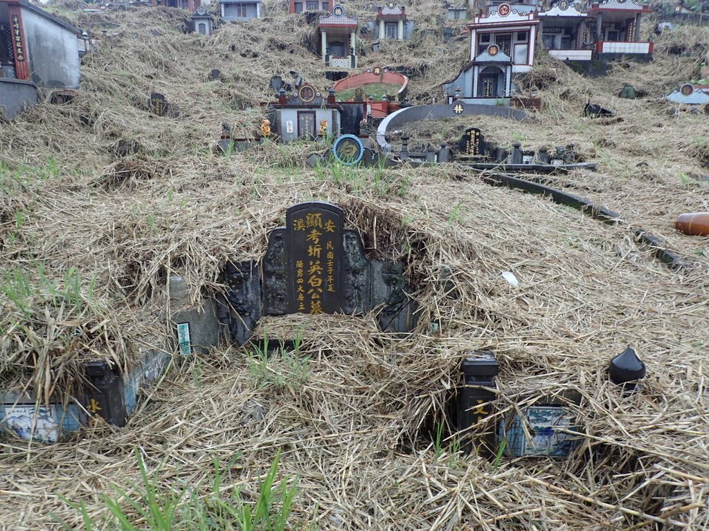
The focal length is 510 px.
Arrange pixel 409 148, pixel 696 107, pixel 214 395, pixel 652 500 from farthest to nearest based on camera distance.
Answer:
pixel 696 107 > pixel 409 148 > pixel 214 395 > pixel 652 500

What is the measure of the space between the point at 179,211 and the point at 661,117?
17107 mm

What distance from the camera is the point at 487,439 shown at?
2871 mm

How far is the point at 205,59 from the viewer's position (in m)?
22.8

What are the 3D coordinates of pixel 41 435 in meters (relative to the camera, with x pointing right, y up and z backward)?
(-1.85, -1.00, -3.01)

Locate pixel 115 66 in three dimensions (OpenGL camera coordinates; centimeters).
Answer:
(-836, 697, -1784)

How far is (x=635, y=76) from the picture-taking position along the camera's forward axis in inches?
909

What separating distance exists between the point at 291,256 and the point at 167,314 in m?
1.08

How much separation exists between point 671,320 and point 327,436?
2.59m

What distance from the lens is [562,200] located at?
6.80m

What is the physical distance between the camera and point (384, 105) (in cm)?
1681

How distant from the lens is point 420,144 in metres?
12.6

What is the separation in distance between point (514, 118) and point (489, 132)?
3.56 metres

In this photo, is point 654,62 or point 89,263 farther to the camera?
point 654,62

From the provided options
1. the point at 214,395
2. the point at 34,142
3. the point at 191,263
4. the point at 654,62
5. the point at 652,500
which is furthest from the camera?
the point at 654,62

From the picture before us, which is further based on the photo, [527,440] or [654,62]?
[654,62]

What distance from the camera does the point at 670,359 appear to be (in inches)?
122

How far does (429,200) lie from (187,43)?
74.6 feet

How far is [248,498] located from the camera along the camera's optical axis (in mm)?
2527

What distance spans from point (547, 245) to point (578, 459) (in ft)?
8.71

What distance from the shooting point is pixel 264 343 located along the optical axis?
146 inches

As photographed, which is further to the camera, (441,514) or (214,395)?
(214,395)

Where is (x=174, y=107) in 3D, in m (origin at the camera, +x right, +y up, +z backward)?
(-5.50, 4.82, -15.53)
